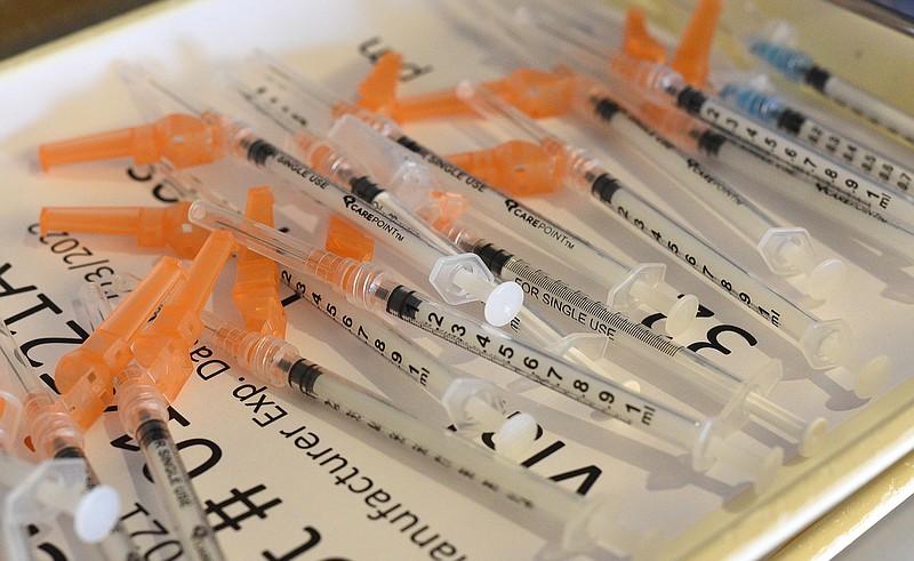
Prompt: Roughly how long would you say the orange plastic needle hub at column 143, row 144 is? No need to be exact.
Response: Along its longest axis, the orange plastic needle hub at column 143, row 144 measures 5 cm.

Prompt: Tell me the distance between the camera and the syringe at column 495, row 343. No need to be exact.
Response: The camera is separated from the syringe at column 495, row 343 by 32 cm.

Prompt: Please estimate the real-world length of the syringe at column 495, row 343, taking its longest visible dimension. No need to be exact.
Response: The true length of the syringe at column 495, row 343, not its pixel size, is 13 cm.

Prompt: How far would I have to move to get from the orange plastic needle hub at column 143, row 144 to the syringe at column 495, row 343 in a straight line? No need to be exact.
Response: The distance from the orange plastic needle hub at column 143, row 144 to the syringe at column 495, row 343 is 12 cm.

